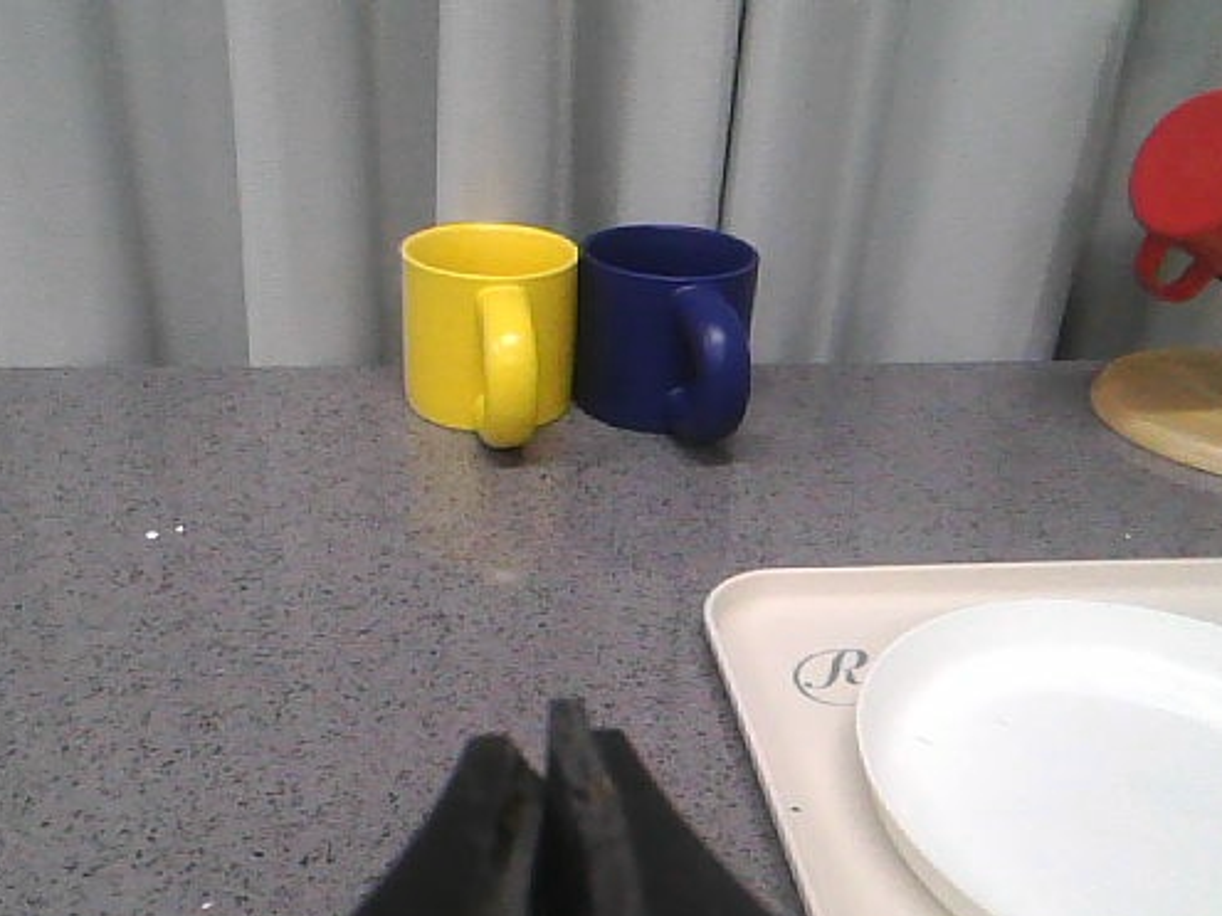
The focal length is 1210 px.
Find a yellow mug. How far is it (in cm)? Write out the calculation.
Position in the image: (485, 285)
Endpoints: (406, 335), (573, 335)
Span in the image = 573 - 406 = 167 px
Real span: about 8.3 cm
Depth = focal length * real span / span in the image = 1210 * 8.3 / 167 = 60.1 cm
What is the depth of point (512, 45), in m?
0.590
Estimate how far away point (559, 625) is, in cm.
45.6
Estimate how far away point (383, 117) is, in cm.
63.1
